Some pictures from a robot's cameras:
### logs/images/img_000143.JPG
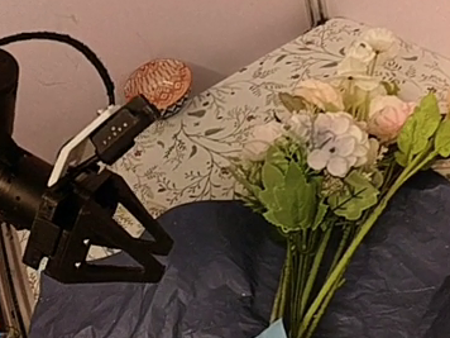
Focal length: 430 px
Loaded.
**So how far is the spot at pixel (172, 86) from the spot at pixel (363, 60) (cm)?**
31.4

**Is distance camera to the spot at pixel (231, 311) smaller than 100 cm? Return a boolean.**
True

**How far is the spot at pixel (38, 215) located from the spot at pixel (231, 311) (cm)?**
22.5

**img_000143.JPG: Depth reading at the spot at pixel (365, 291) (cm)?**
39.7

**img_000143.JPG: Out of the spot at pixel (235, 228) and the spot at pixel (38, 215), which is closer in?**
spot at pixel (38, 215)

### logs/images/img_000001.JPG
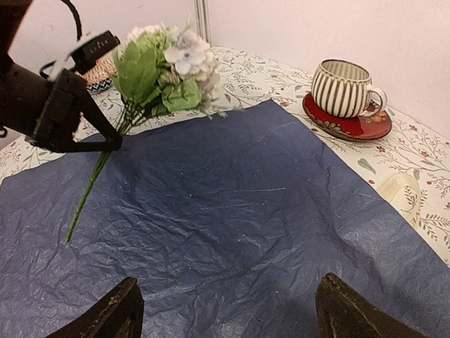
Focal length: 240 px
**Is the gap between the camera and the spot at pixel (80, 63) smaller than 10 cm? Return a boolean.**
False

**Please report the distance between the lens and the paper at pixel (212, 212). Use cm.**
25.6

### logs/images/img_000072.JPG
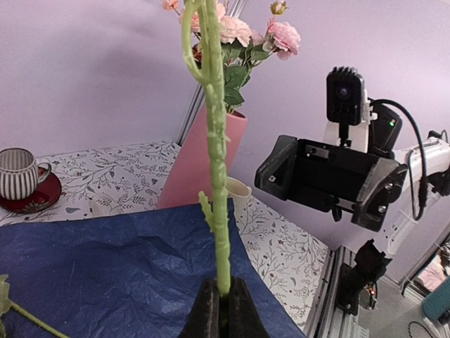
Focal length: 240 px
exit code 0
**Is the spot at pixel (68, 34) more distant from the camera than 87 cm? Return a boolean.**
False

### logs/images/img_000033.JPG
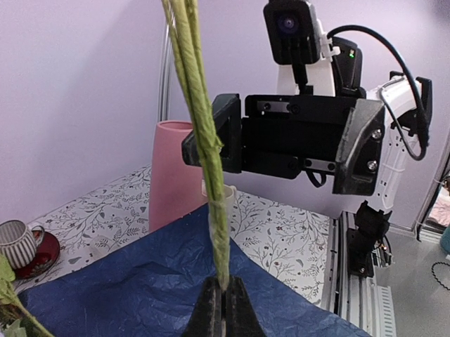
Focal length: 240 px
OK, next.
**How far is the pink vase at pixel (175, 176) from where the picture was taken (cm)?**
43.7

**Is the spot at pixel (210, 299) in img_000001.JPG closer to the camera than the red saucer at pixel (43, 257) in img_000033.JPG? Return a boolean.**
True

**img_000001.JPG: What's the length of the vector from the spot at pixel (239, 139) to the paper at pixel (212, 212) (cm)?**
12.6

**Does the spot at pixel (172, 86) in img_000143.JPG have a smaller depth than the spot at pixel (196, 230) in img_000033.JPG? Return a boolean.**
False

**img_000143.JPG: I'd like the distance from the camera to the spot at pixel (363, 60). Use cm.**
51.4

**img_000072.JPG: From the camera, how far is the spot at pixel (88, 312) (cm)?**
26.0

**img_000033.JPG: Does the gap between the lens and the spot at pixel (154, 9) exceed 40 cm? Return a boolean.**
True

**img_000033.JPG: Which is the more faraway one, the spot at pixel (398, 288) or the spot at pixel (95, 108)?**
spot at pixel (95, 108)

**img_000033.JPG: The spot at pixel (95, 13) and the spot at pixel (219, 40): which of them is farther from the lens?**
spot at pixel (219, 40)

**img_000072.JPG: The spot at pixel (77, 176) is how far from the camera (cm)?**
50.4

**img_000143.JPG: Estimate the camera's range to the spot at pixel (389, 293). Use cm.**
38.6

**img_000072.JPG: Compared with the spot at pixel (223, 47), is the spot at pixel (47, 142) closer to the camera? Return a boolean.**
False

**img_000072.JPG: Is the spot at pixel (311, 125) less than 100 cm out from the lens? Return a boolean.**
True

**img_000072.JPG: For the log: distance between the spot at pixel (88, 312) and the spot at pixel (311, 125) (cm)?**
75.1

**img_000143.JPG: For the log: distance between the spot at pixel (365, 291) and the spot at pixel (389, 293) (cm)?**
2.4

